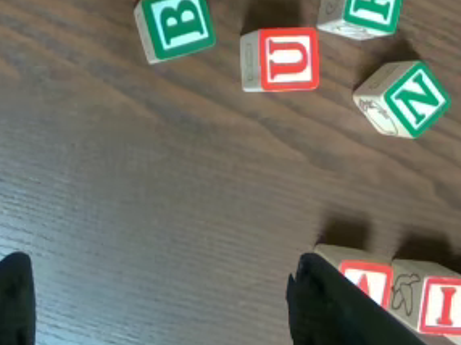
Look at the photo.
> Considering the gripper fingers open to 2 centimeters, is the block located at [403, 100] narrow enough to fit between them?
no
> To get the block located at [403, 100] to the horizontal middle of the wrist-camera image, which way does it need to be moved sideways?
left
